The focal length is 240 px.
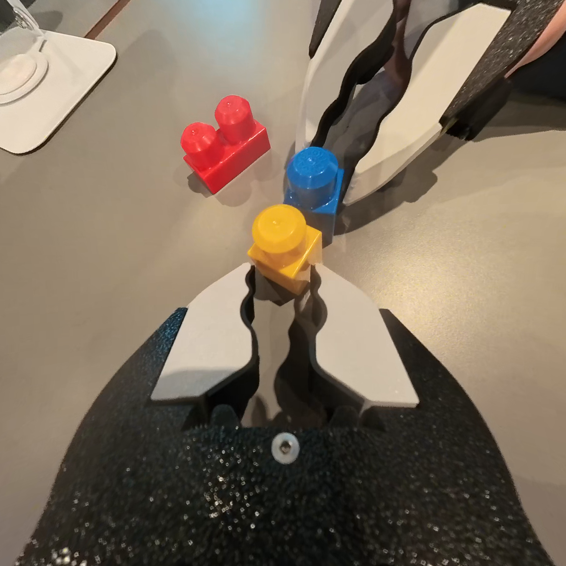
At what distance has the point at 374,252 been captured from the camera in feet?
0.532

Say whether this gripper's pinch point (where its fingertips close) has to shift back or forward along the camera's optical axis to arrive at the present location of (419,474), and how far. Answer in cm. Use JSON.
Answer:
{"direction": "back", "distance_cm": 9.8}

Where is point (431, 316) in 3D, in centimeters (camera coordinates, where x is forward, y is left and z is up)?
(14.5, -9.0, -2.1)

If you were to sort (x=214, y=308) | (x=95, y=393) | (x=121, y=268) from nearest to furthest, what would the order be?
1. (x=214, y=308)
2. (x=95, y=393)
3. (x=121, y=268)

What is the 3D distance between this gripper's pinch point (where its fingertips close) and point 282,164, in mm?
103

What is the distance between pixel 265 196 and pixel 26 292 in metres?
0.213

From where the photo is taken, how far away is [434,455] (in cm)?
5.2

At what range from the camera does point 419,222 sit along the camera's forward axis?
163 mm

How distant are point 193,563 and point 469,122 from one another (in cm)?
19.3

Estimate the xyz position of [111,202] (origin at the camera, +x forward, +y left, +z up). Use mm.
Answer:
(212, 154, 72)

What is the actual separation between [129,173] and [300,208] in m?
0.184

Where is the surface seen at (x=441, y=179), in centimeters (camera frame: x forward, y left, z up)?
(17.0, -11.3, 7.4)

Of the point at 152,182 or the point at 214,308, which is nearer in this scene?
the point at 214,308

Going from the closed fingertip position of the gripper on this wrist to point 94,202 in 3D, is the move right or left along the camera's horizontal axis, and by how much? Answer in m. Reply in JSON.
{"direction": "left", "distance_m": 0.171}

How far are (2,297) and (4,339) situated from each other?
0.038m

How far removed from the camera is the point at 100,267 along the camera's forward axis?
0.193 meters

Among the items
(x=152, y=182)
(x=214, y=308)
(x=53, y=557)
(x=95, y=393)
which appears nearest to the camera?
(x=53, y=557)

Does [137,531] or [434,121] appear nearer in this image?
[137,531]

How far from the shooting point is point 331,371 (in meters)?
0.070

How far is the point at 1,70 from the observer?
11.17 inches

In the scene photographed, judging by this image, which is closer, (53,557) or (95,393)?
(53,557)

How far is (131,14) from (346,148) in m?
0.354

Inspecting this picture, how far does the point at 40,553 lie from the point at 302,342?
0.124 metres

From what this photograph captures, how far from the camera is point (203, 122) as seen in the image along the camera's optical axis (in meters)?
0.225

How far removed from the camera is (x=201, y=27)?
270 millimetres

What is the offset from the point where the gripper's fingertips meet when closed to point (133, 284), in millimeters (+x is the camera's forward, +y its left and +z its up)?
(40, 116, -10)

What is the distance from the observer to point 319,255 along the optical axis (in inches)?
5.70
